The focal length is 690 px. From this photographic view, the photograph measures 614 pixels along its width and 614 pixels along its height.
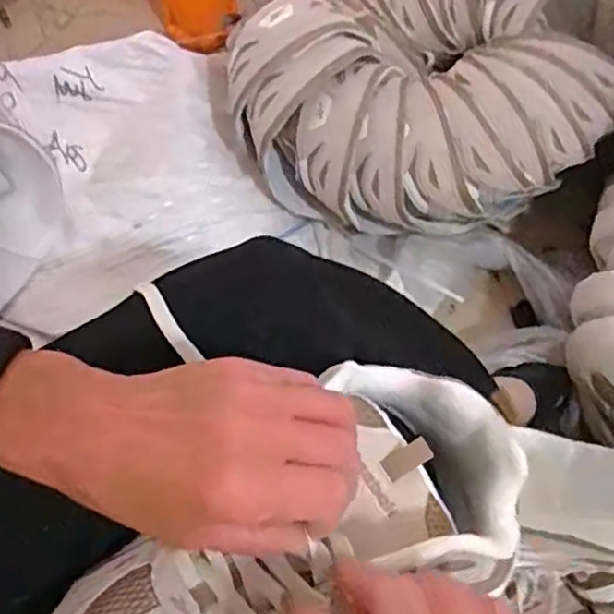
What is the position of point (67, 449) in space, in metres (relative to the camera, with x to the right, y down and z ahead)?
(-0.087, 0.052, 0.243)

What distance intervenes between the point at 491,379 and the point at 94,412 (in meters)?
0.52

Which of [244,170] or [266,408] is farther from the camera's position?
[244,170]

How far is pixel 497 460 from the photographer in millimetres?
337

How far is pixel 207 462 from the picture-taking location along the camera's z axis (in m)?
0.23

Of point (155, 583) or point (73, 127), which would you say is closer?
point (155, 583)

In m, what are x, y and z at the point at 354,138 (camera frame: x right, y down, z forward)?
(0.045, -0.165, 0.682)

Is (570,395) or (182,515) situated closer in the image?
(182,515)

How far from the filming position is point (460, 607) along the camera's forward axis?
24.1 cm

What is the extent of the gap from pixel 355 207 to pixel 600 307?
0.25 metres

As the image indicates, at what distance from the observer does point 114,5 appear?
3.254 ft

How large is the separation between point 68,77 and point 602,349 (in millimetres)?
610

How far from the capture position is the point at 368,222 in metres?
0.74

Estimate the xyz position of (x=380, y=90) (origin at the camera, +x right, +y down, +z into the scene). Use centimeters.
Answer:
(7.3, -21.8, 70.1)

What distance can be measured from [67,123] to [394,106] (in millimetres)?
357

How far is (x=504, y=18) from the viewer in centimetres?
74.2

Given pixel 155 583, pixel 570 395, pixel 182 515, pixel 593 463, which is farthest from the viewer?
pixel 570 395

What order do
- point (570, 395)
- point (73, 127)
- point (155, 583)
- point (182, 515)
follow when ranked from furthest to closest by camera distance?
1. point (73, 127)
2. point (570, 395)
3. point (155, 583)
4. point (182, 515)

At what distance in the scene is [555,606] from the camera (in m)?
0.54

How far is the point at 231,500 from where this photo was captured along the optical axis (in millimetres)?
239

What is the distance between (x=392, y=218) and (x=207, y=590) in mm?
498

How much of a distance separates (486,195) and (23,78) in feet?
1.66

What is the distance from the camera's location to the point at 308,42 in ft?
2.20
